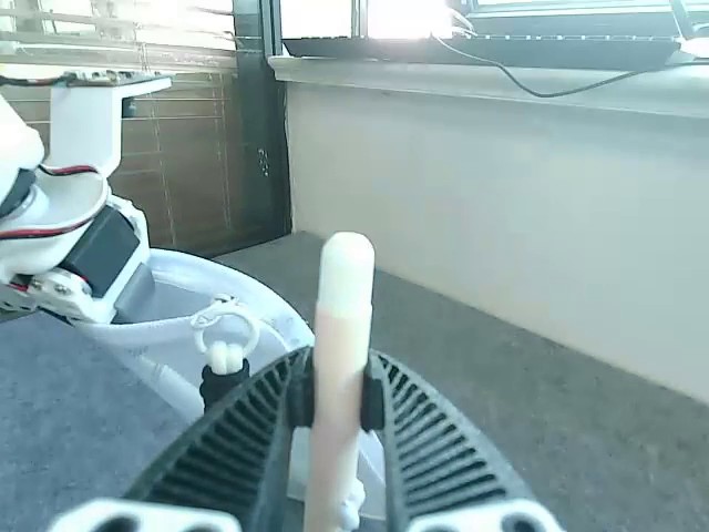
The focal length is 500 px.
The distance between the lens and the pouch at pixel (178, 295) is 0.222m.
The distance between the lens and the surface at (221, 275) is 0.208m.
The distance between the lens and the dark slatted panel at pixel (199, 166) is 0.739m.
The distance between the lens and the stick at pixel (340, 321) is 0.112m.
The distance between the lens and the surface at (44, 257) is 0.181m.
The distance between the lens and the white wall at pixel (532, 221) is 0.517m.
